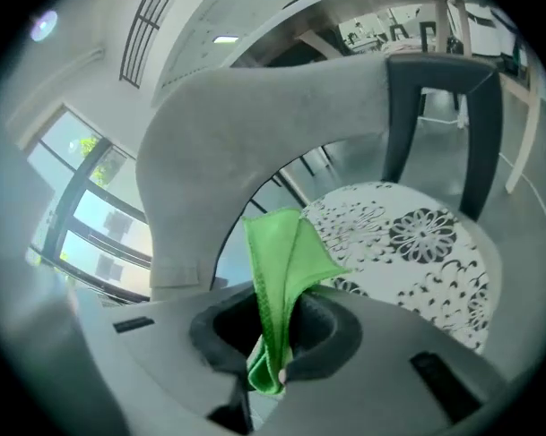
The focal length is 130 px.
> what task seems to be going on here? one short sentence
The gripper seems to be wiping down a chair with a cloth.
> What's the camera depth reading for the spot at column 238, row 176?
274 millimetres
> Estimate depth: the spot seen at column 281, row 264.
97 millimetres
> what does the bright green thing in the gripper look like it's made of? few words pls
soft woven fabric
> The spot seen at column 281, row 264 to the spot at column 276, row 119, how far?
212 millimetres
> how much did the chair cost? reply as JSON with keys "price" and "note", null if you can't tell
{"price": null, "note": "can't tell the chair's price from a photo"}
